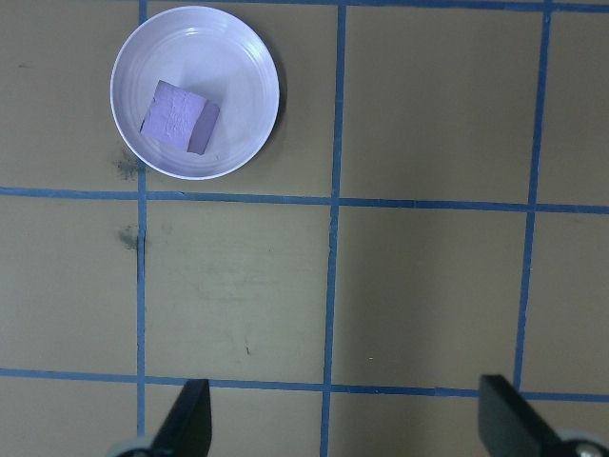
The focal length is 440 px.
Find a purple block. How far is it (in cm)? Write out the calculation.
Location: (181, 118)
Opposite edges: (149, 106), (211, 131)
Size in pixels = sqrt((211 - 149)^2 + (131 - 106)^2) = 67 px
Physical size: about 7.4 cm
Distance from the camera = focal length * physical size / size in pixels = 440 * 7.4 / 67 = 48.6 cm
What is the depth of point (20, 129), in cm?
54.6
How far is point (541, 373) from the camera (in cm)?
55.4
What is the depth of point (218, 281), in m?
0.56
